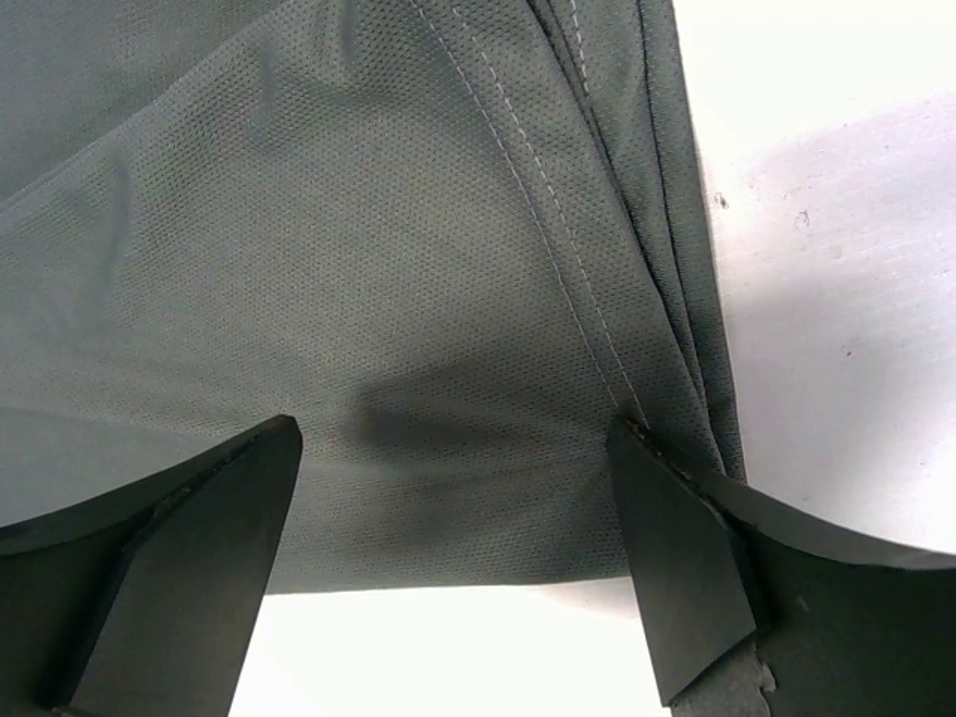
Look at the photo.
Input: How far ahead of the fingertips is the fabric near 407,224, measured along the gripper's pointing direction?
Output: 0.037 m
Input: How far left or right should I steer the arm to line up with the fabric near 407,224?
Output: 0.012 m to the left
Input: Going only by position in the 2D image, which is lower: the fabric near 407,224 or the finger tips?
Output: the finger tips
